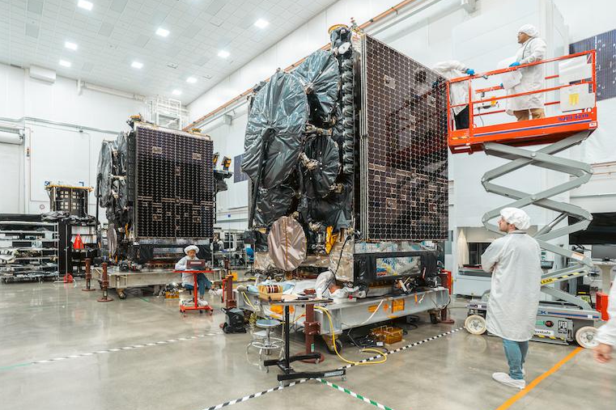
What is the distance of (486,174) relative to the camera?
553cm

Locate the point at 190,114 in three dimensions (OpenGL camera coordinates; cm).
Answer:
(-669, 517, -2170)

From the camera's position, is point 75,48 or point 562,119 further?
point 75,48

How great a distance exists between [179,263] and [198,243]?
173cm

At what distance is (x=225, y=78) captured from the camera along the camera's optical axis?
18766 mm

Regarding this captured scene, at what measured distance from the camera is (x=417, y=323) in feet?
19.9

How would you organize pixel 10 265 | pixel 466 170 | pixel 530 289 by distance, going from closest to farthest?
pixel 530 289, pixel 466 170, pixel 10 265

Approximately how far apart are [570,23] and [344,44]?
6233mm

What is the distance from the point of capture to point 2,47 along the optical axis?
15.7m

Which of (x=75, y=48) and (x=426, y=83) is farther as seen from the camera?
(x=75, y=48)

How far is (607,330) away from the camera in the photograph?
195cm

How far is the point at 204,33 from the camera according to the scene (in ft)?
48.0

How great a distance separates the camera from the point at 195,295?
23.5 ft

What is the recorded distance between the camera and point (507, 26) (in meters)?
7.83

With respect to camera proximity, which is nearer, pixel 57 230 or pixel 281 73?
pixel 281 73

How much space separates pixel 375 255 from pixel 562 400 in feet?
7.77

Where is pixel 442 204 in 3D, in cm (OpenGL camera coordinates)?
(221, 1, -624)

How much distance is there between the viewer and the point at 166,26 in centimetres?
1415

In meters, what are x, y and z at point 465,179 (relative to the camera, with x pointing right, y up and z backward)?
(3.50, 0.56, -8.47)

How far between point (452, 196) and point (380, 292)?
5269mm

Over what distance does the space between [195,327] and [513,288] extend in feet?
15.0

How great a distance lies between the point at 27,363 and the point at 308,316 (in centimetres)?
321

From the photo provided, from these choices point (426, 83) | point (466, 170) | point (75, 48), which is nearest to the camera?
point (426, 83)
